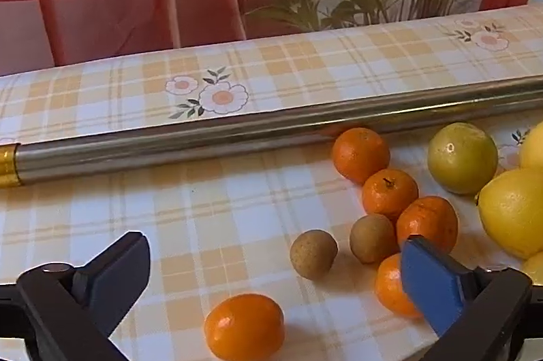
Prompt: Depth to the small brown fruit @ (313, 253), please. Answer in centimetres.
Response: 27.0 centimetres.

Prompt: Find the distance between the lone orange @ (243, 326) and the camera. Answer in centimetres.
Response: 22.5 centimetres.

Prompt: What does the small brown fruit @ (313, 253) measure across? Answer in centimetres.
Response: 2.5 centimetres.

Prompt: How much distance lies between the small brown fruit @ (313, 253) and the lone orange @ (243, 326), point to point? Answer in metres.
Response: 0.062 metres.

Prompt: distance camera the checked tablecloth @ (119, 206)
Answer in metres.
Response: 0.316 metres.

